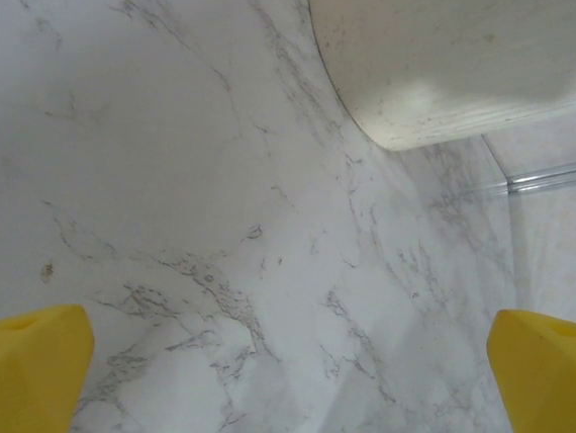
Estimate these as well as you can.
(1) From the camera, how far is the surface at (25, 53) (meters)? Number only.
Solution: 0.158
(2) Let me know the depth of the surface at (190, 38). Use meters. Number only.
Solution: 0.227
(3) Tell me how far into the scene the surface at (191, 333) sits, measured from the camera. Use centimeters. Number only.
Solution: 19.7
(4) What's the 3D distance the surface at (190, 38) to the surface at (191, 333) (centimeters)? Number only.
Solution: 16.5
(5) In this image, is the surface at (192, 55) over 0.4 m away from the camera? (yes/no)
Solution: no
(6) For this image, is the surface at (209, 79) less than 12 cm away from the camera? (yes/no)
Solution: no
